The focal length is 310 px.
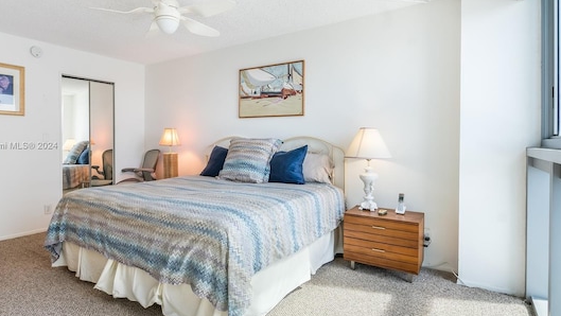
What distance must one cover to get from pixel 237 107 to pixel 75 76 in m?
2.36

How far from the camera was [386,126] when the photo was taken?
125 inches

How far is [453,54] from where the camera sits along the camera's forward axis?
2.86 meters

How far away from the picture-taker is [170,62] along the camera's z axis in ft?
15.8

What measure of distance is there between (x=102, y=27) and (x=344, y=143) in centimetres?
299

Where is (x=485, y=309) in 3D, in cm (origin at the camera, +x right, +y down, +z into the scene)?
(142, 105, 231)

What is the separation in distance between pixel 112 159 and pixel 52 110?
3.60 feet

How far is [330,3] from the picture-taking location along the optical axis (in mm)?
2899

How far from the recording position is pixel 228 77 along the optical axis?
13.8 feet

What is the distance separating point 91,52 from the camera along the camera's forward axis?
14.1 ft

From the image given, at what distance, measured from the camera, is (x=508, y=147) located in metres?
2.52

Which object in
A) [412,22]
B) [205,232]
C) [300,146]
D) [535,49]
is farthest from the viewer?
[300,146]

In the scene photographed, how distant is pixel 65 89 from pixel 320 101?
352cm

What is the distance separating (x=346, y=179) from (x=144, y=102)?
369 centimetres

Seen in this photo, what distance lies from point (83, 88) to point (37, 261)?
2499 mm

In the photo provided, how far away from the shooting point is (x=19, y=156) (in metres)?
3.68

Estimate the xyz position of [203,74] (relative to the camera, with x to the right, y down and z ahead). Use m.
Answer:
(-1.15, -1.23, 4.46)

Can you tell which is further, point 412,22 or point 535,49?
point 412,22

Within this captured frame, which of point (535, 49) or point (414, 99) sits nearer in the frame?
point (535, 49)

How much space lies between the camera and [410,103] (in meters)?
3.06

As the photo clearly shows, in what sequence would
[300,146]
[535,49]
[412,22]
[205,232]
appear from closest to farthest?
[205,232] < [535,49] < [412,22] < [300,146]

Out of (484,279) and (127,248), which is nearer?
(127,248)

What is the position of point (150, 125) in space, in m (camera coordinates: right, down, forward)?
(-2.22, -0.55, 5.12)
